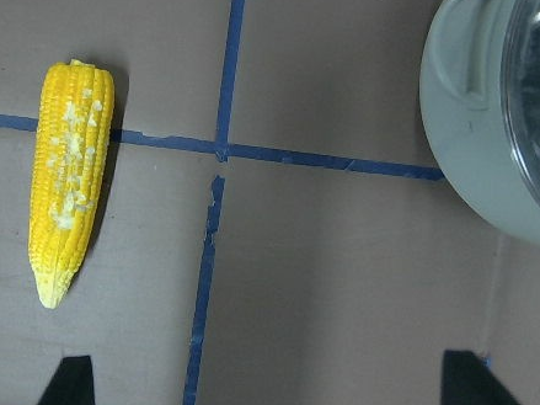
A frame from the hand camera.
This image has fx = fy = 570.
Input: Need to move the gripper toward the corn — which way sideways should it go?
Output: left
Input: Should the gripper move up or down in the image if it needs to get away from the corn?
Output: down
